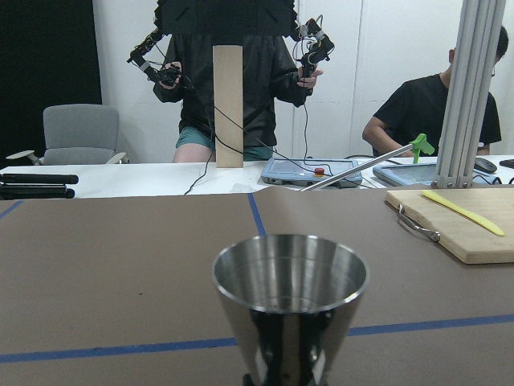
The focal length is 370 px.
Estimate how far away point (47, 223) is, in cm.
56.1
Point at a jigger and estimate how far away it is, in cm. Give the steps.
Position in the image: (293, 341)
Opposite edges: (224, 310), (354, 310)
Span in the image = 354 - 224 = 130 px
Actual span: about 7.0 cm
Distance from the camera = focal length * actual span / span in the image = 370 * 7.0 / 130 = 19.9 cm
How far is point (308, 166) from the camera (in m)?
1.196
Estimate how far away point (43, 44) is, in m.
2.103
